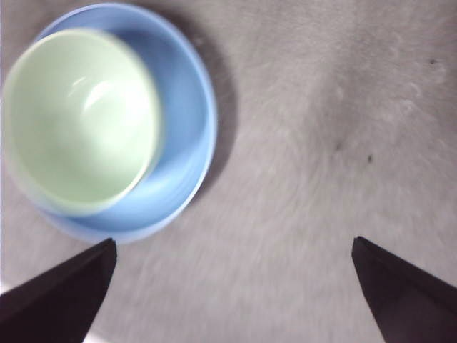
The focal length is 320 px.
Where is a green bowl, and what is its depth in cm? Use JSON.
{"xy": [83, 121], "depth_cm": 29.3}
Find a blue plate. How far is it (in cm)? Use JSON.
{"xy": [158, 200], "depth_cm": 28.4}
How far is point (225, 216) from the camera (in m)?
0.277
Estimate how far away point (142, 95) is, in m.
0.266
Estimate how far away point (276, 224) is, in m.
0.266
